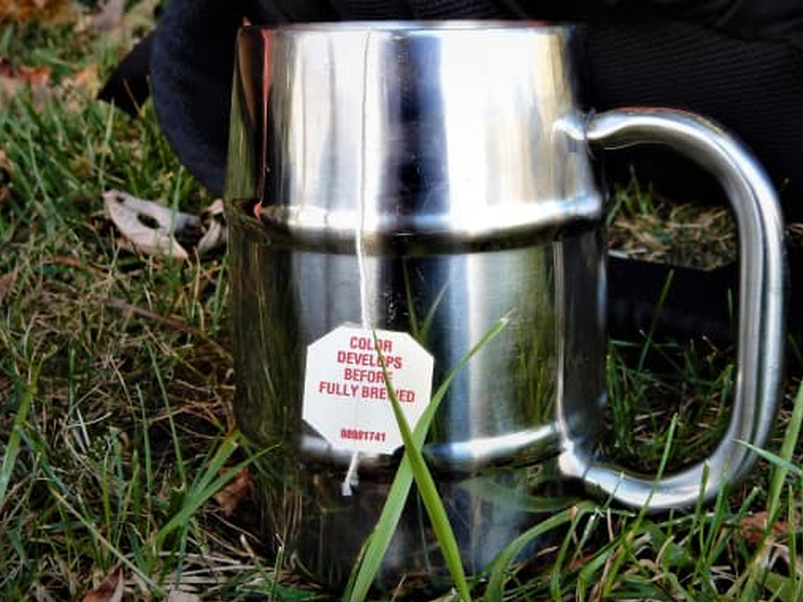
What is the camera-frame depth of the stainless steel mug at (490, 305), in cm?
17.2
